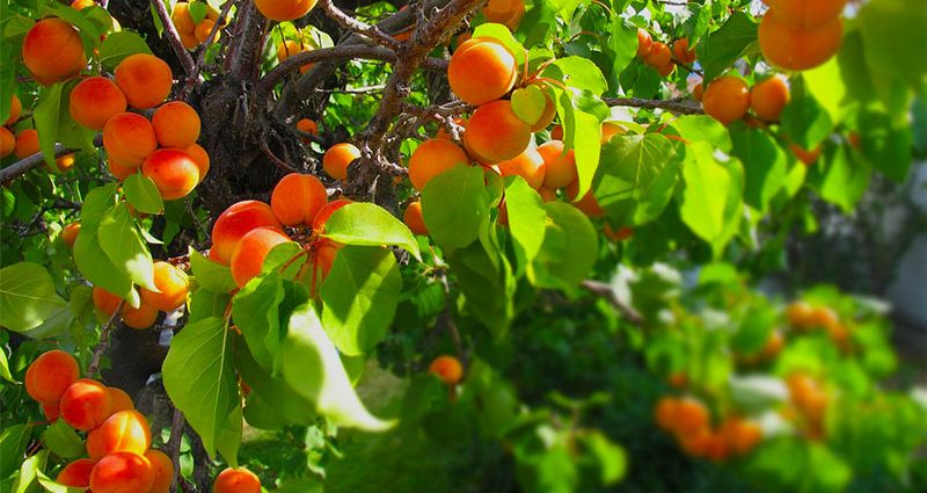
I need the actual distance from the blushed red apricot at (239, 226) to the ripe apricot at (798, 42), not the on-screen one.
Answer:
approximately 14.4 in
I need the actual distance from point (623, 202) to the green leaf at (203, 378), not the on-screen one.
Answer:
approximately 11.7 in
I need the actual distance from point (896, 262) to point (922, 70), not the on-screen one.
Answer:
approximately 3.1 in
So how far away from us is the ripe apricot at (798, 42) in this picture?
Answer:
approximately 18.6 in
Estimate how far from the lens the blushed red apricot at (239, 226) is.
Answer:
approximately 25.4 in
Is the green leaf at (203, 378) in excess of 37 in from the lens? Reply YES or NO.
Answer:
NO
Range to point (623, 202)?
Answer:
approximately 25.7 in
In terms of depth, which comes first from the camera: point (505, 397) or point (922, 70)?
Answer:
point (922, 70)
